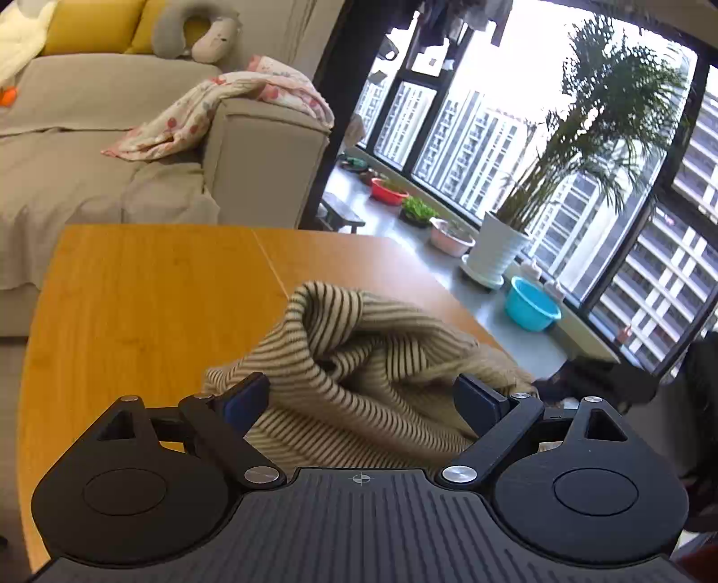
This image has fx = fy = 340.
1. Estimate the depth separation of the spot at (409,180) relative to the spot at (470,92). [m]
0.63 m
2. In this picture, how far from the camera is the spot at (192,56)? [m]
0.85 m
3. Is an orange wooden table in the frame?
yes
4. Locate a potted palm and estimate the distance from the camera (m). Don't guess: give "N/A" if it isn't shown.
(584,148), 1.43 m
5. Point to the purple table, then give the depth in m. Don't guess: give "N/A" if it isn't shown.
N/A
